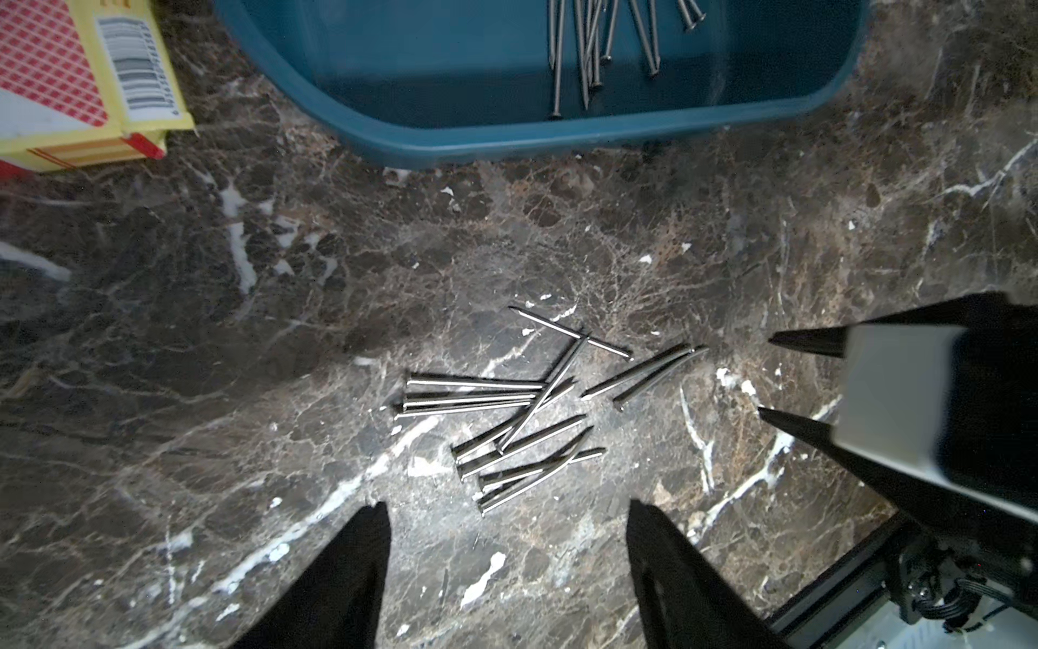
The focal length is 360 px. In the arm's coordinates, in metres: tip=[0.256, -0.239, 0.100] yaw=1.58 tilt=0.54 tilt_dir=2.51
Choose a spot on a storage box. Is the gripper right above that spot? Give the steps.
Storage box: pixel (506, 138)
Going straight down, the gripper lands at: (450, 420)
Offset right in the image ≈ 0.005 m
Offset up in the image ≈ 0.098 m
Image right, in the arm's axes = (cos(yaw), sin(yaw)) = (cos(1.58), sin(1.58)) = (-0.009, 1.000)
Image up, in the arm's axes = (-sin(yaw), cos(yaw)) = (-1.000, -0.009)
Move = offset right · image right + offset up · image up = 0.005 · (-0.009, 1.000) + 0.098 · (-1.000, -0.009) = (-0.098, 0.004) m
Target = tip + move = (0.256, -0.239) + (-0.098, 0.004) = (0.158, -0.235) m
Length of the move = √((-0.098)² + 0.004²) = 0.098 m
Lined up (within 0.02 m)? 0.098 ≥ 0.02, so no
